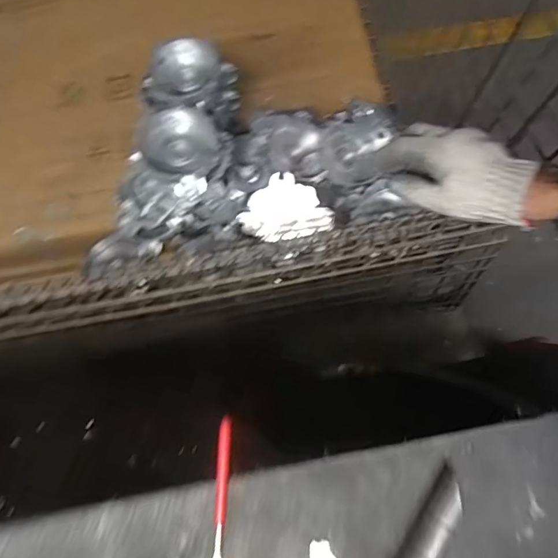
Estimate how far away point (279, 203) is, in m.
0.801
